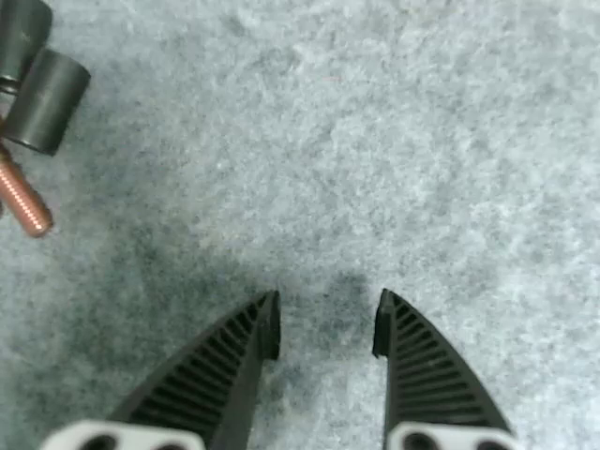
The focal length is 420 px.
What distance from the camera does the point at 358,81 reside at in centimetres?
14.3

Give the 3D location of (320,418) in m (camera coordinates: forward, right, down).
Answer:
(0.127, 0.003, 0.058)

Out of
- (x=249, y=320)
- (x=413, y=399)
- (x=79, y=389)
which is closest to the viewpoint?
(x=413, y=399)

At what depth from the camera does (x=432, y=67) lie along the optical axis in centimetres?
14.2

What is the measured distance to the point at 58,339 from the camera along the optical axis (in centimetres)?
13.8

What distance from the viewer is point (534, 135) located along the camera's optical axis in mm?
135

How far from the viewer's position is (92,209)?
0.472ft

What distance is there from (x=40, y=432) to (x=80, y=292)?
45 mm

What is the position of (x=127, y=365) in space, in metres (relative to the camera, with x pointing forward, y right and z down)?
(0.134, -0.058, 0.044)

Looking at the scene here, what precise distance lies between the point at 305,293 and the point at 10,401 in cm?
10.2

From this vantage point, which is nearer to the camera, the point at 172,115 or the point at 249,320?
the point at 249,320

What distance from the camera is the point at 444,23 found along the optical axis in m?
0.14

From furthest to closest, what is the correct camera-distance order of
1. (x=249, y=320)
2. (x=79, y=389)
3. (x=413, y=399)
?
(x=79, y=389), (x=249, y=320), (x=413, y=399)

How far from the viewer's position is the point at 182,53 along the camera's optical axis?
5.93 inches

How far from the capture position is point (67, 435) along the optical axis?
6.8 cm

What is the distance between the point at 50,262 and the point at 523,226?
0.15 m

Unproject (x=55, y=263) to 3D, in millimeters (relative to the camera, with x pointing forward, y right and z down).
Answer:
(142, -85, 13)

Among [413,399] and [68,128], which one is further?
[68,128]

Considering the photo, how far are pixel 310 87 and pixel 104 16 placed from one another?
82 millimetres

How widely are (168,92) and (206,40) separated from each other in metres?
0.02

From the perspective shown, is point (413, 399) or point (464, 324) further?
point (464, 324)

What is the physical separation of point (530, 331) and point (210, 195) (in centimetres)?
10.8

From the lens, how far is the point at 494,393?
123 millimetres
